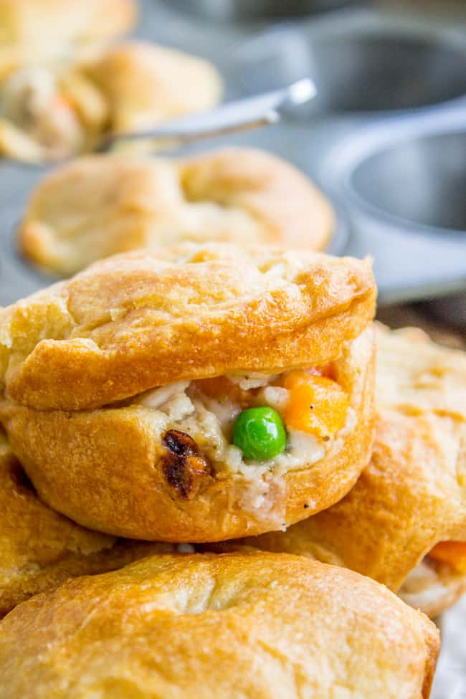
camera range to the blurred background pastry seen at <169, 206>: 35.7 cm
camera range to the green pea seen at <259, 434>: 19.8 cm
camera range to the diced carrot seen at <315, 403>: 20.3 cm
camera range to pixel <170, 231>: 34.8 cm
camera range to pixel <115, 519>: 20.4 cm
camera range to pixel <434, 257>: 37.5 cm
